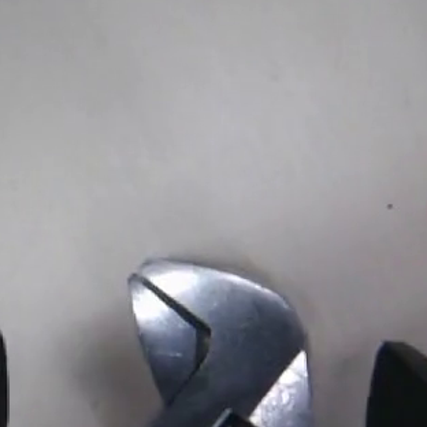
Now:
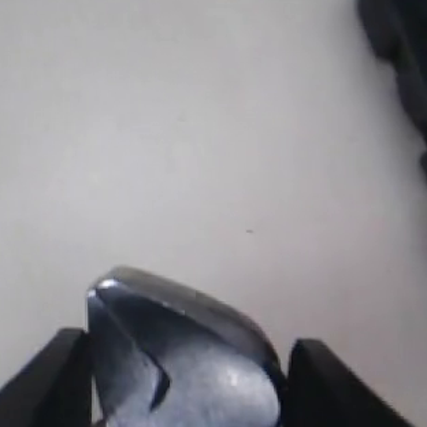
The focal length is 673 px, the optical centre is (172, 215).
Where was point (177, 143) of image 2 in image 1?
[270, 106]
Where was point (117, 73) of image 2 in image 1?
[182, 32]
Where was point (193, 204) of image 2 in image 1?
[303, 180]
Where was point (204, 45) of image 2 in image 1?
out of view
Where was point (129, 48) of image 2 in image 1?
out of view
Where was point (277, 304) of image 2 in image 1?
out of view
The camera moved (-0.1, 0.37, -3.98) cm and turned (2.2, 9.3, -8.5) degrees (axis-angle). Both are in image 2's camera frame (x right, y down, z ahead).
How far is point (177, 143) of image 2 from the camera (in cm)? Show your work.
In image 1: (270, 106)
Lens distortion: small
Corrected for the turn = (270, 106) rotated by (-2.2, -9.3, 8.5) degrees = (173, 141)
Disparity in x = 173 - 177 = -4 px, too small to triangulate
Estimated depth ~ 19.8 cm
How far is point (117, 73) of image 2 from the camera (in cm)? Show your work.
In image 1: (182, 32)
Lens distortion: small
Corrected for the turn = (182, 32) rotated by (-2.2, -9.3, 8.5) degrees = (98, 54)
Disparity in x = 98 - 117 = -19 px
Pixels from centre = 98 - 172 = -74 px
Depth = (focal length * move right - pixels from centre * move ahead) / disparity = (673 * (-0.1) - (-74) * (-3.98)) / (-19) = (-67.3 - 294.52) / (-19) = -361.82 / (-19) = 19.0 cm
